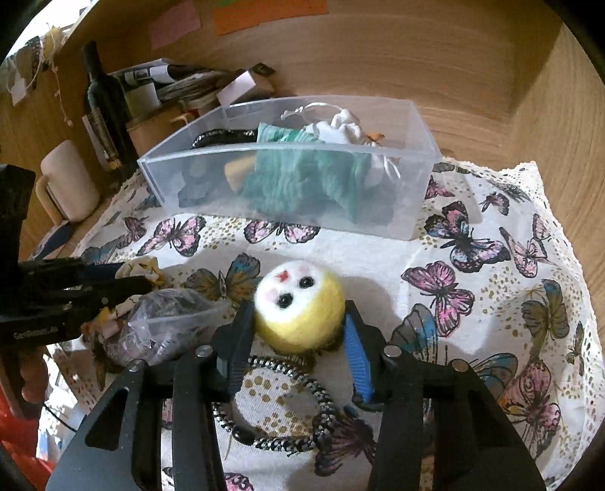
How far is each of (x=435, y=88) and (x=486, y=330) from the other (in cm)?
35.7

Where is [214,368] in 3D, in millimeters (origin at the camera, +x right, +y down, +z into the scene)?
(-29, 41, 70)

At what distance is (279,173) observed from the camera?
0.503 feet

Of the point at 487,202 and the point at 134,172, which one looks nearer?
the point at 487,202

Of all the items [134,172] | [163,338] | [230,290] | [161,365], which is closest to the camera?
[161,365]

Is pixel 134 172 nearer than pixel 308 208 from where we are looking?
No

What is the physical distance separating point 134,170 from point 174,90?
14.4cm

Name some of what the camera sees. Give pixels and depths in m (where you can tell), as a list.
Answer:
- clear box (287, 189)
- crinkly plastic bag (170, 321): 0.111 m
- butterfly cloth (473, 340): 0.101 m
- yellow fuzzy ball (299, 306): 0.101 m
- black-and-white hair tie (280, 408)

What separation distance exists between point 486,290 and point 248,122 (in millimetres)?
327

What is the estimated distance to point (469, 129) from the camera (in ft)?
0.90

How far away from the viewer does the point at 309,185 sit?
154 millimetres

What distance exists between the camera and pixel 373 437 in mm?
79

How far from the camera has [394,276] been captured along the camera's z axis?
144 millimetres

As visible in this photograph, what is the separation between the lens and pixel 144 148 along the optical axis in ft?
0.85

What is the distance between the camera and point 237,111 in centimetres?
27.0

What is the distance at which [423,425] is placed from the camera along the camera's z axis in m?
0.04

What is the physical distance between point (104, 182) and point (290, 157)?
0.45m

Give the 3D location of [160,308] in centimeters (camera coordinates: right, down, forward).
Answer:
(-7.8, 3.4, 11.5)
